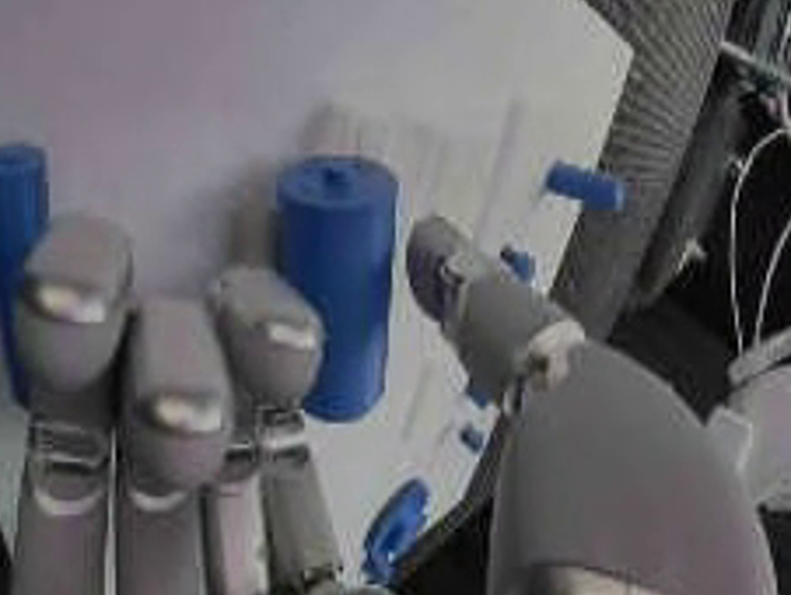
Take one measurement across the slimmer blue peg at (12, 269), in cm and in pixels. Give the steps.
Actual size ≈ 4.7 cm
Endpoints: (12, 145), (12, 393)
Size in the image = 393 - 145 = 248 px
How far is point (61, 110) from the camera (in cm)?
9.1
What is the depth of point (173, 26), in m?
0.101
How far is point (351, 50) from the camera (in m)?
0.139
